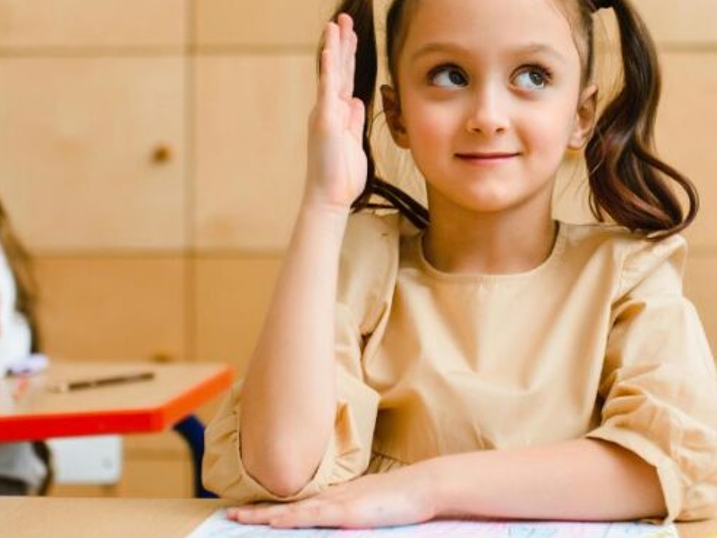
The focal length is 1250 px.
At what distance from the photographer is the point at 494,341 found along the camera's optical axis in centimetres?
116

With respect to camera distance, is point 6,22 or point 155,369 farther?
point 6,22

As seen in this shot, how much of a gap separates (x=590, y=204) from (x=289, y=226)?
160 centimetres

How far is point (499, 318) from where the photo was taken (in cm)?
117

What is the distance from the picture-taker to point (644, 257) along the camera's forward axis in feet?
3.82

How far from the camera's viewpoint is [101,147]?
2.94 metres

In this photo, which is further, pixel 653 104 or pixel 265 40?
pixel 265 40

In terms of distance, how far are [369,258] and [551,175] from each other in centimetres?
19

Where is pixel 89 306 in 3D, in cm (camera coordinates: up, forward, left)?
(-8, 298, 62)

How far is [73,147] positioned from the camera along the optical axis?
295 cm

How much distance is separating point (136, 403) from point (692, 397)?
852 millimetres

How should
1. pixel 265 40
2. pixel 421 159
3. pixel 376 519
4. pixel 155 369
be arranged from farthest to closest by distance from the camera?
pixel 265 40 → pixel 155 369 → pixel 421 159 → pixel 376 519

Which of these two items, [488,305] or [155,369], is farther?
[155,369]

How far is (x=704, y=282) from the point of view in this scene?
2.78m

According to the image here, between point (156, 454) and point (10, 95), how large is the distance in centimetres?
90

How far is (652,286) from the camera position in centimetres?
115

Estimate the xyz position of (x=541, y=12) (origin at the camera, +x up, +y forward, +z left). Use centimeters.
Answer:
(24, 114, -17)

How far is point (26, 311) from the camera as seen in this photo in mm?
2287

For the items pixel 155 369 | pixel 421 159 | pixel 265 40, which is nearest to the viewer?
pixel 421 159

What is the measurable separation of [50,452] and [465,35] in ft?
4.39

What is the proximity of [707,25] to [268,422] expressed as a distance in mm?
2059

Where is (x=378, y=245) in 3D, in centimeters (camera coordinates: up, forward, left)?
(2, 122, -2)

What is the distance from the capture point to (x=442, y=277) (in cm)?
120
